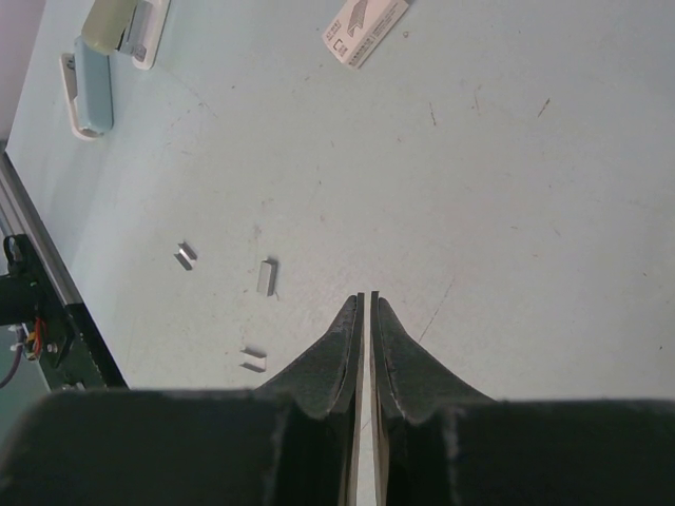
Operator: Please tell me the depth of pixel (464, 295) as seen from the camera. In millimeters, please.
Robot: 270mm.
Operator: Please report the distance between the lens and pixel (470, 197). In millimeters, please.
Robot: 266mm.
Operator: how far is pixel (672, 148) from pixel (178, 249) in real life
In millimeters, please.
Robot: 400mm.
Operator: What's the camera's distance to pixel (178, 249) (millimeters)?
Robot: 450mm.
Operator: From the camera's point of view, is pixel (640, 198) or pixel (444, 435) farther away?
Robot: Pixel (640, 198).
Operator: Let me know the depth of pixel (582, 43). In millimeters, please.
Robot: 226mm.
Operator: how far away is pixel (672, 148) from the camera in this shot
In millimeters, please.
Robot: 203mm.
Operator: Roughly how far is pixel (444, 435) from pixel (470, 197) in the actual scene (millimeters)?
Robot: 249mm.
